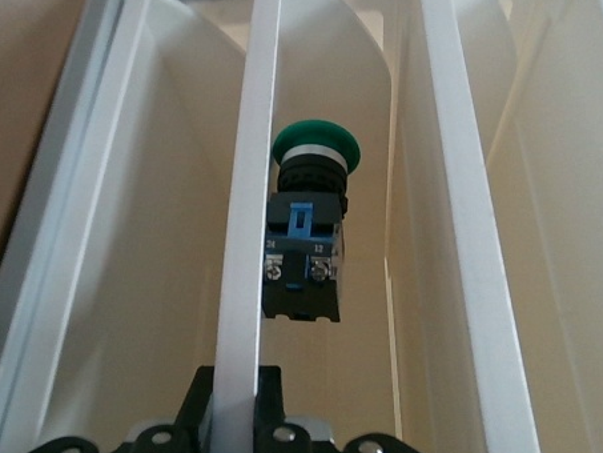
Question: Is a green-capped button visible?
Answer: yep

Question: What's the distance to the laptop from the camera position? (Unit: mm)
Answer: not visible

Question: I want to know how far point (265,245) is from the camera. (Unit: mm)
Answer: 172 millimeters

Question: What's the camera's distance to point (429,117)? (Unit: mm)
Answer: 192 millimeters

